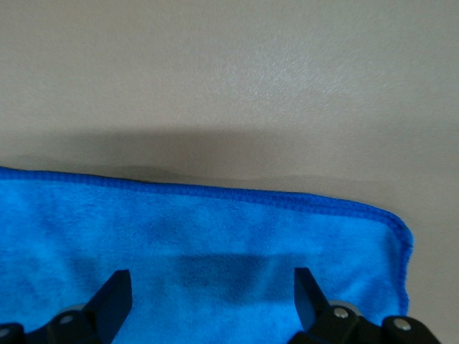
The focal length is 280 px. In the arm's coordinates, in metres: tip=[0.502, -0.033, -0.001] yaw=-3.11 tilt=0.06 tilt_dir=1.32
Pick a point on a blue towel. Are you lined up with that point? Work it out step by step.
Blue towel: pixel (211, 254)
Where the gripper would land: (213, 274)
Error right in the picture: about -0.001 m
Error up in the picture: about 0.013 m
Picture right, in the arm's axes = (cos(yaw), sin(yaw)) = (cos(-3.11), sin(-3.11)) = (-1.000, -0.032)
Picture up, in the arm's axes = (-sin(yaw), cos(yaw)) = (0.032, -1.000)
Move = error right * picture right + error up * picture up = -0.001 * (-1.000, -0.032) + 0.013 * (0.032, -1.000) = (0.001, -0.013) m
Target = tip + move = (0.502, -0.033) + (0.001, -0.013) = (0.503, -0.046) m
Distance to move = sqrt(0.001^2 + (-0.013)^2) = 0.013 m
Lined up (within 0.02 m)? 0.013 < 0.02, so yes
